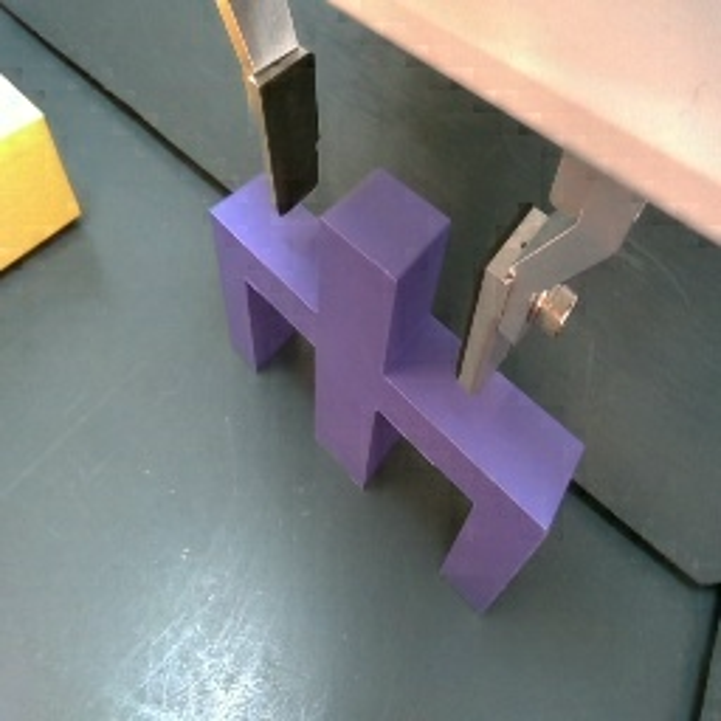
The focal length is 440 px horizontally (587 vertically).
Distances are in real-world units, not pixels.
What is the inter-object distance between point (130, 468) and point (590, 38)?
0.677ft

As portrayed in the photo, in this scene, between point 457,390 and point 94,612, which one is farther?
point 94,612

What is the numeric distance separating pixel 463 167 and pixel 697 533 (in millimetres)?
161

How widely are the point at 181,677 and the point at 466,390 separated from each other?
13.2 centimetres

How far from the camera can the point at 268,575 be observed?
183mm

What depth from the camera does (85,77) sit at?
1.146 ft

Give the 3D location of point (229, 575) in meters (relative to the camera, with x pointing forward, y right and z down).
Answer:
(0.182, -0.051, 0.067)

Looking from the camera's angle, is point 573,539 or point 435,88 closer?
point 573,539

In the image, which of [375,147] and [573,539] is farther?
[375,147]

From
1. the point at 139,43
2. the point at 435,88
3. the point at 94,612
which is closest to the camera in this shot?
the point at 94,612

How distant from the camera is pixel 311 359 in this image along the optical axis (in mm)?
237

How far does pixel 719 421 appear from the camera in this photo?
0.593 ft

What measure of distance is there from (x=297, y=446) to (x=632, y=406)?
0.153 meters

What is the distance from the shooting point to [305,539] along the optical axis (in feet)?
0.628

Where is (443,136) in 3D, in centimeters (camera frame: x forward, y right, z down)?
(22.3, 4.6, -8.5)

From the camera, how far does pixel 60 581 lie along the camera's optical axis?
0.176 m

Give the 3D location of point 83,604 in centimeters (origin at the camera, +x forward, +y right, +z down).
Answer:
(17.3, -10.7, 7.3)

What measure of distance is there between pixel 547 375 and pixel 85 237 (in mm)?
269

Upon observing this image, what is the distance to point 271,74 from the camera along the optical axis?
136 mm

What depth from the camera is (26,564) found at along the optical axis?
17.8cm

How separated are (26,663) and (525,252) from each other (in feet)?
0.662

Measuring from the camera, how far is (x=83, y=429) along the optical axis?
0.208 metres

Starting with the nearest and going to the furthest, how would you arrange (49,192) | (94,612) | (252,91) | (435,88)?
(252,91), (94,612), (435,88), (49,192)
